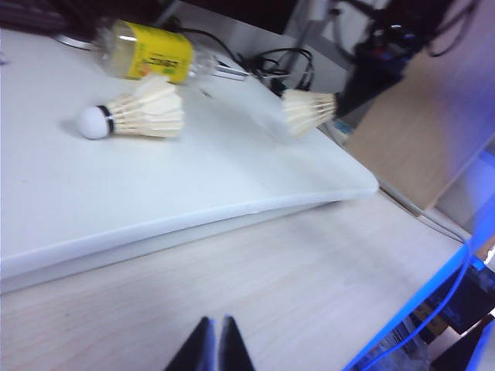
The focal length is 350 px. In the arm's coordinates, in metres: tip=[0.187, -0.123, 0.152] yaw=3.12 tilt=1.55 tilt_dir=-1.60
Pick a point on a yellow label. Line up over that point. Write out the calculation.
Yellow label: at (162, 52)
Going straight down, the gripper lands: below the picture
Gap right in the picture ≈ -0.101 m
Gap up in the picture ≈ 0.393 m
Picture right, in the arm's axes = (cos(yaw), sin(yaw)) = (cos(3.12), sin(3.12)) = (-1.000, 0.022)
Picture up, in the arm's axes = (-sin(yaw), cos(yaw)) = (-0.022, -1.000)
Move = gap right × picture right + gap up × picture up = -0.101 × (-1.000, 0.022) + 0.393 × (-0.022, -1.000) = (0.092, -0.395) m
Goal = tip + move = (0.187, -0.123) + (0.092, -0.395) = (0.279, -0.518) m
Length of the move = √(0.092² + (-0.395)²) = 0.406 m
Lined up before the move (within 0.02 m)? 0.406 ≥ 0.02, so no
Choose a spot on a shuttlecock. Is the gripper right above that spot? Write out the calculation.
Shuttlecock: at (150, 111)
Going straight down, the gripper lands: below the picture
Gap right in the picture ≈ -0.071 m
Gap up in the picture ≈ 0.244 m
Picture right, in the arm's axes = (cos(yaw), sin(yaw)) = (cos(3.12), sin(3.12)) = (-1.000, 0.022)
Picture up, in the arm's axes = (-sin(yaw), cos(yaw)) = (-0.022, -1.000)
Move = gap right × picture right + gap up × picture up = -0.071 × (-1.000, 0.022) + 0.244 × (-0.022, -1.000) = (0.066, -0.246) m
Goal = tip + move = (0.187, -0.123) + (0.066, -0.246) = (0.253, -0.369) m
Length of the move = √(0.066² + (-0.246)²) = 0.255 m
Lined up (within 0.02 m)? 0.255 ≥ 0.02, so no
